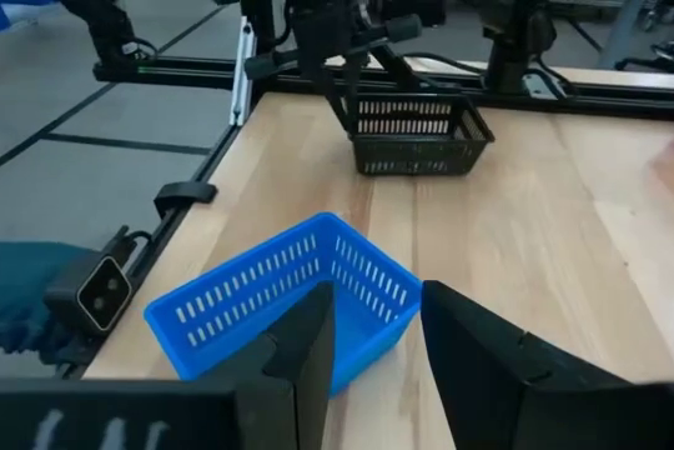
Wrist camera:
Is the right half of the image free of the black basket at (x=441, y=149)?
no
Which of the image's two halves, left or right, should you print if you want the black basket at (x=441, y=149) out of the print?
left
